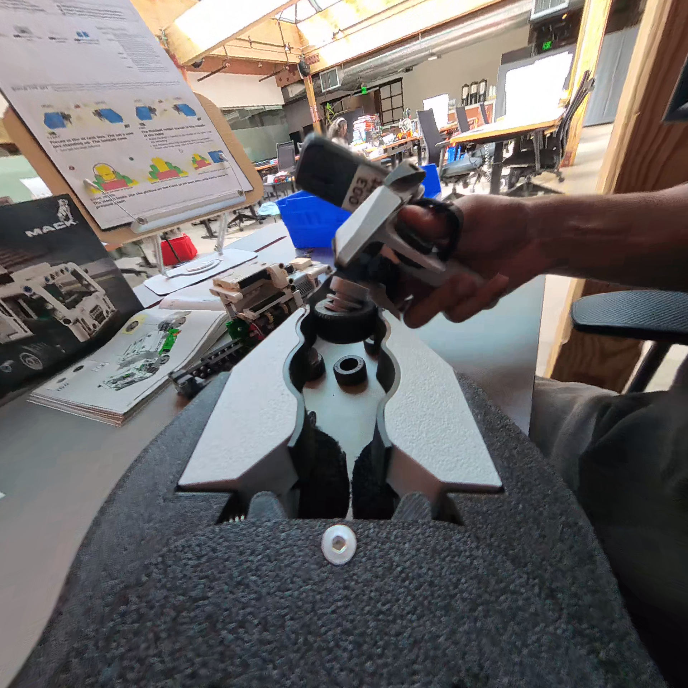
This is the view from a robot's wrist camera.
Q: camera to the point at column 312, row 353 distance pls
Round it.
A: The camera is 28 cm from the point at column 312, row 353.
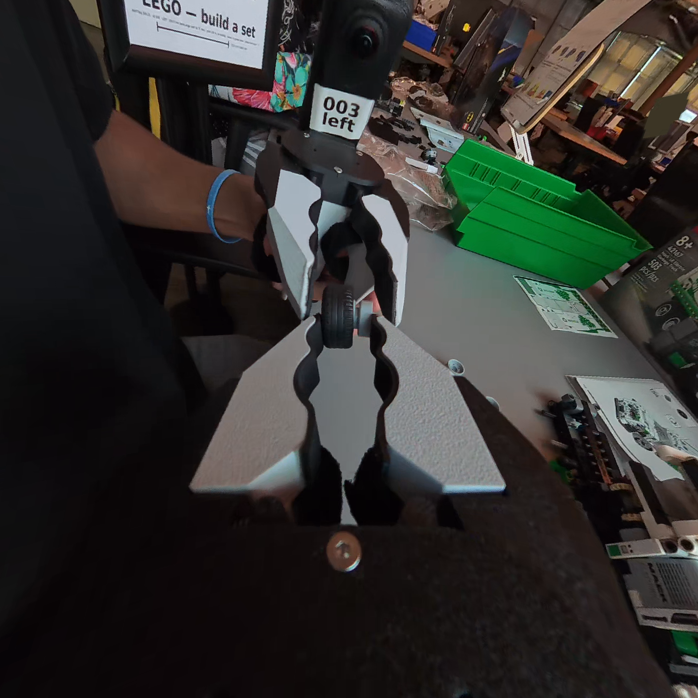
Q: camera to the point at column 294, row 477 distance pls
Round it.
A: The camera is 7 cm from the point at column 294, row 477.
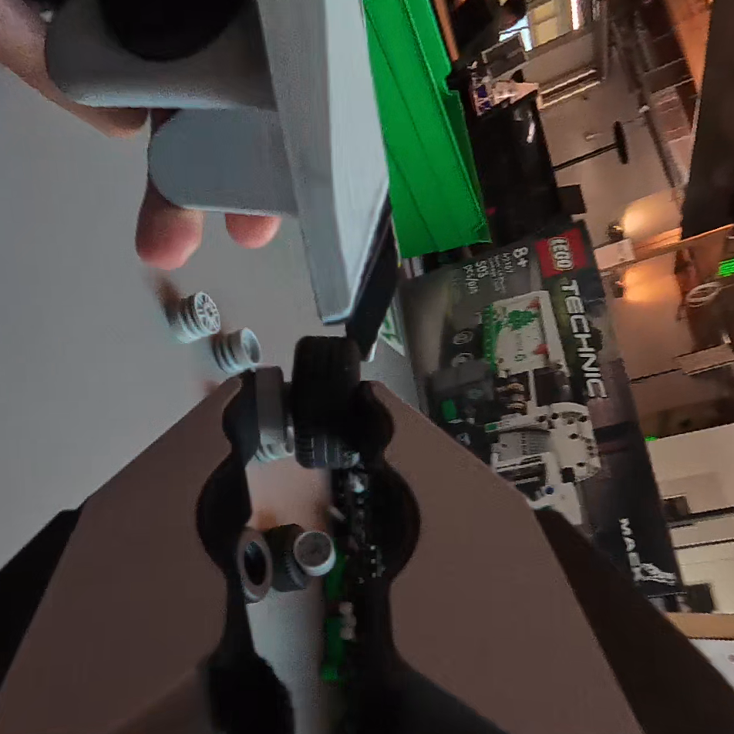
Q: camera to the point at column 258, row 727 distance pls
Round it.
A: The camera is 19 cm from the point at column 258, row 727.
